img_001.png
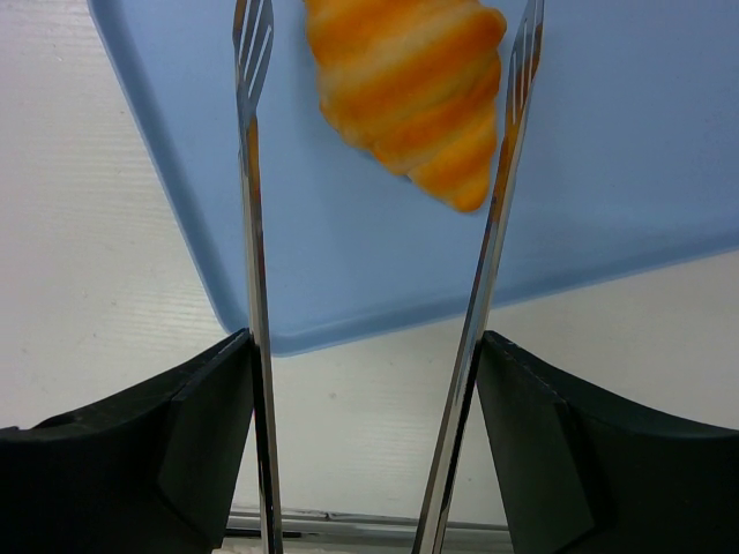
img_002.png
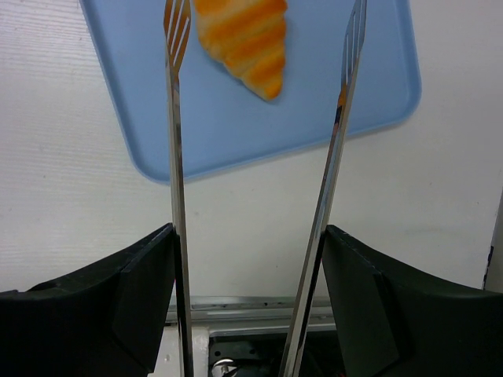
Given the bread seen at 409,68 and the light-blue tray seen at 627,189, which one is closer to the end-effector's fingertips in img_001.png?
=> The bread
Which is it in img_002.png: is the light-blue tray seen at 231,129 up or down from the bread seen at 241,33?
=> Down
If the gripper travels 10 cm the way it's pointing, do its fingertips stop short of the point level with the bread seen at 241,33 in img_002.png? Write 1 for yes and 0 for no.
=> 1
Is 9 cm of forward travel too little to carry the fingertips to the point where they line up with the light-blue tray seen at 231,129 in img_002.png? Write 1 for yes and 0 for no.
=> 1
